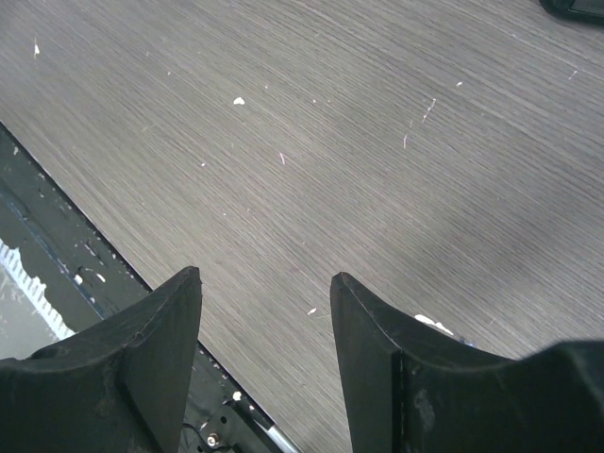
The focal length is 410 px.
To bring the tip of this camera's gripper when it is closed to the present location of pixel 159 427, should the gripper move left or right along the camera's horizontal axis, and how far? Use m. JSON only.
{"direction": "left", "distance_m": 0.019}

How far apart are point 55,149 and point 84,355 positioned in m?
0.444

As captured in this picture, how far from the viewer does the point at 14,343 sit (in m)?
0.454

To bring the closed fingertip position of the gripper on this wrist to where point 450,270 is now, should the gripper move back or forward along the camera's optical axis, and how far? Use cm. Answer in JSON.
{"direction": "forward", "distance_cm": 13.8}

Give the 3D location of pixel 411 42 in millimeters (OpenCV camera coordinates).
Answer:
(77, -129, 294)

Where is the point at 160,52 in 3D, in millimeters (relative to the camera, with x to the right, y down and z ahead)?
(-133, -164, 375)

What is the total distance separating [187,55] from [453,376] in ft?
1.242

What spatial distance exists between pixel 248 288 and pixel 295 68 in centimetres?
18.4

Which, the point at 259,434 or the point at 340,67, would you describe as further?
the point at 259,434

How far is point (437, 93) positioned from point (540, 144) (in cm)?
7.3

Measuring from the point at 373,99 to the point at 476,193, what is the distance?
9.9cm

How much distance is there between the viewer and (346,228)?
313 millimetres

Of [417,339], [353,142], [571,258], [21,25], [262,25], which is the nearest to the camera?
[417,339]

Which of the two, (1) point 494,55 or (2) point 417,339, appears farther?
(1) point 494,55

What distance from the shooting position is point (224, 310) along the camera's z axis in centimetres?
35.3

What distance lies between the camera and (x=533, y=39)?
267mm

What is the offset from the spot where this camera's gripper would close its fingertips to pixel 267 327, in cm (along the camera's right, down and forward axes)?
(-1.5, 6.5, 18.9)

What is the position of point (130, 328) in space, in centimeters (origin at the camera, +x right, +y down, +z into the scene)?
(-3.8, 2.3, 8.7)

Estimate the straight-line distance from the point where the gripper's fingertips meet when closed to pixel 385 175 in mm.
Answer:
180

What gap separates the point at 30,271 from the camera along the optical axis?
17.39 inches

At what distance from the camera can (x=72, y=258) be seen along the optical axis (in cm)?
42.1

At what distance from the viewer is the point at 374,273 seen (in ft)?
1.003

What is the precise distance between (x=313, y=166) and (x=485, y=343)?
174mm

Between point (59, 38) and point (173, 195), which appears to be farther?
point (59, 38)

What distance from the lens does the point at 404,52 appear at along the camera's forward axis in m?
0.296

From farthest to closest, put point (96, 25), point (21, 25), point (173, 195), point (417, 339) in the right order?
point (21, 25)
point (96, 25)
point (173, 195)
point (417, 339)

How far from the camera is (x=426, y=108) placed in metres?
0.291
